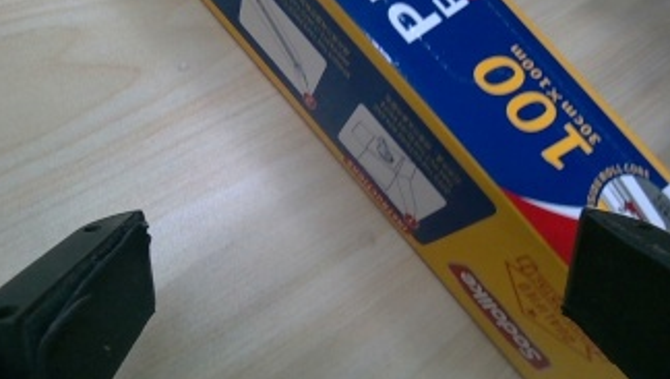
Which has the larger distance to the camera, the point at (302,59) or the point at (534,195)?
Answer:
The point at (302,59).
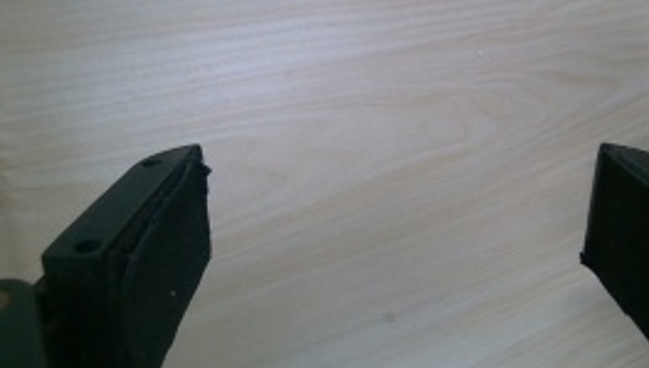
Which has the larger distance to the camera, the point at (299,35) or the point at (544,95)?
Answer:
The point at (544,95).
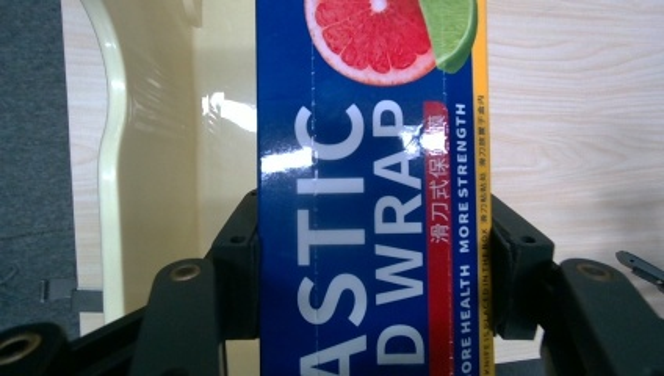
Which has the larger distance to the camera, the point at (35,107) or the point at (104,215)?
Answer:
The point at (35,107).
